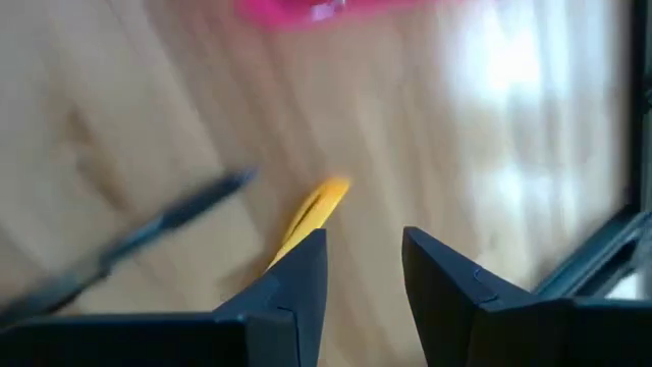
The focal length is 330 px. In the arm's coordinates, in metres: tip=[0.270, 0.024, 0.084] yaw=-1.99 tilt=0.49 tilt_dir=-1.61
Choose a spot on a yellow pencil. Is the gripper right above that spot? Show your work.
Yellow pencil: pixel (310, 213)
Where the gripper would land: (280, 190)
Gap right in the picture ≈ 0.016 m
Gap up in the picture ≈ -0.014 m
Picture right, in the arm's axes = (cos(yaw), sin(yaw)) = (cos(-1.99), sin(-1.99)) = (-0.407, -0.913)
Picture up, in the arm's axes = (-sin(yaw), cos(yaw)) = (0.913, -0.407)
Move = gap right × picture right + gap up × picture up = 0.016 × (-0.407, -0.913) + (-0.014) × (0.913, -0.407) = (-0.019, -0.009) m
Target = tip + move = (0.270, 0.024) + (-0.019, -0.009) = (0.251, 0.015) m
Length of the move = √((-0.019)² + (-0.009)²) = 0.021 m
Lined up (within 0.02 m)? 0.021 ≥ 0.02, so no
